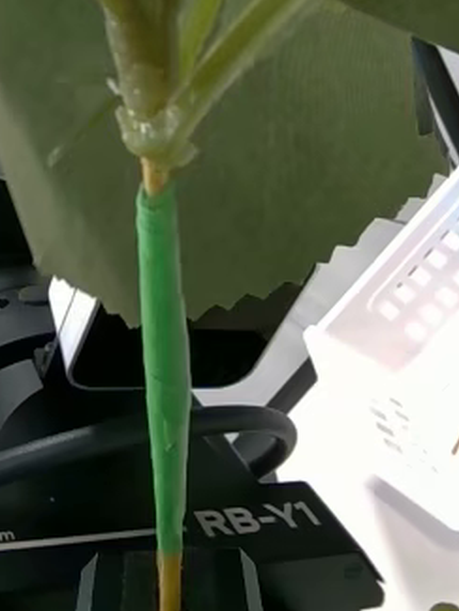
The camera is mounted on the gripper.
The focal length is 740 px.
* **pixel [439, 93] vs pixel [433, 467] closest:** Pixel [433, 467]
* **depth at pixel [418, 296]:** 82.3 cm
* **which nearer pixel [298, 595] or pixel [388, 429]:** Pixel [298, 595]
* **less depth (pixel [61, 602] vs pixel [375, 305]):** Pixel [61, 602]
